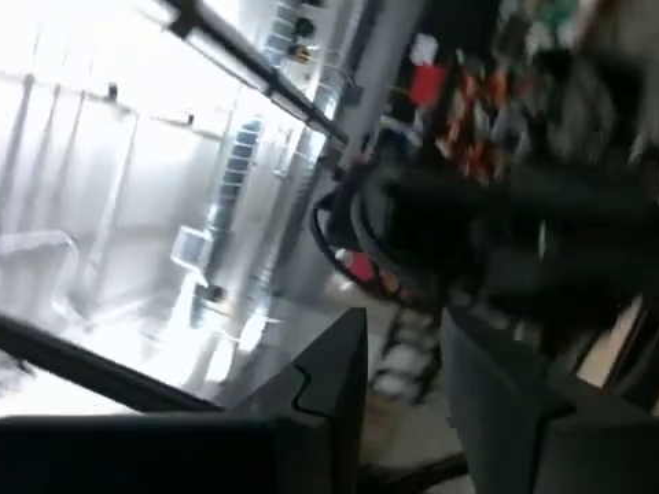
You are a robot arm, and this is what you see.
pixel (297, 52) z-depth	14 ft
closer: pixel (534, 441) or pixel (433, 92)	Pixel (534, 441)
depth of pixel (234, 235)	15 ft
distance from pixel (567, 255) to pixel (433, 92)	7 ft
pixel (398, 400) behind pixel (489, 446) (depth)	16 ft
